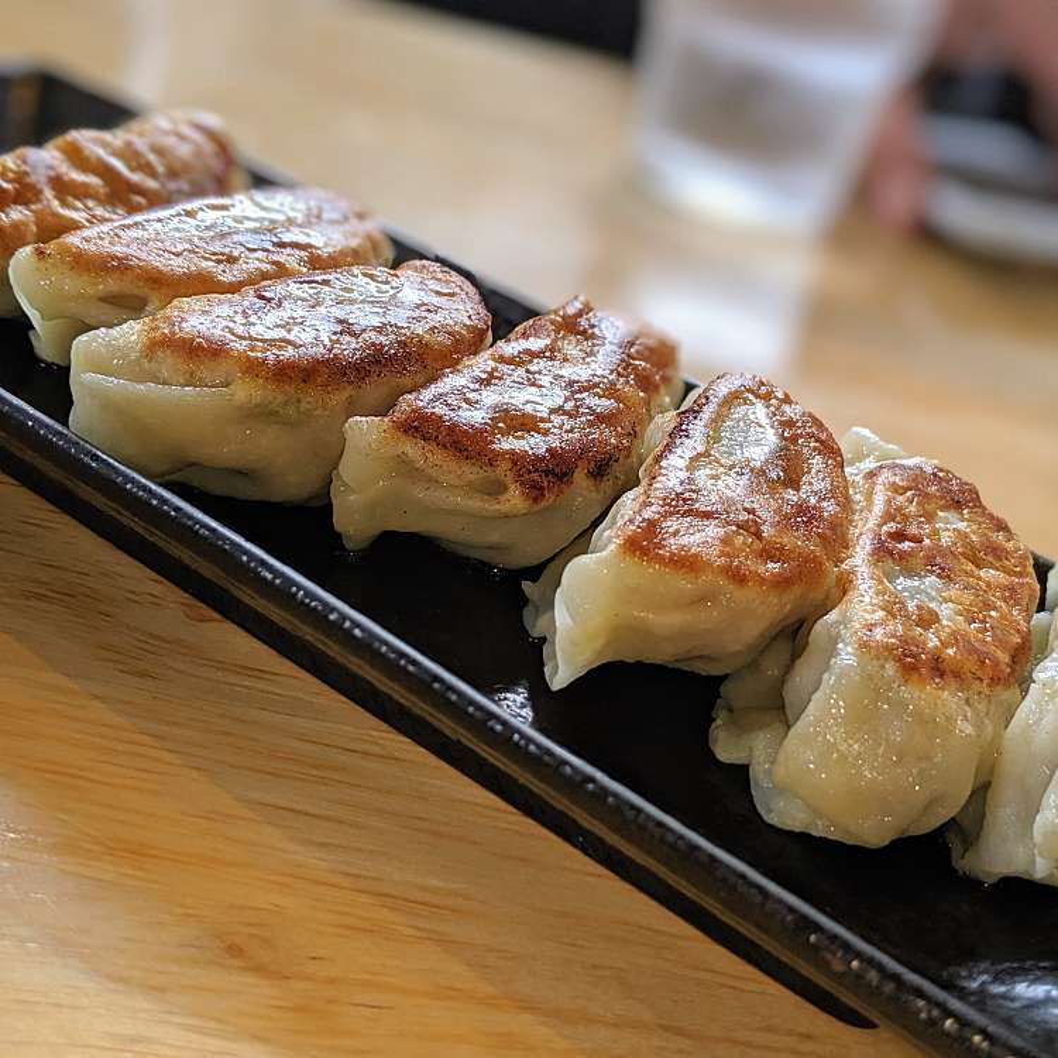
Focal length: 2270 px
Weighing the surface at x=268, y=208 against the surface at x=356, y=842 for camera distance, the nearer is the surface at x=356, y=842.
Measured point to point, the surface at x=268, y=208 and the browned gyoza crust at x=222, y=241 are 25 mm apart.
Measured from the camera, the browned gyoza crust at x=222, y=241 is 449 mm away.
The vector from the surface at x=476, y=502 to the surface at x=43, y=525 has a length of 86 mm.
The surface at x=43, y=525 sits 431 mm from the camera.
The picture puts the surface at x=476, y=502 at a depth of 409 mm.
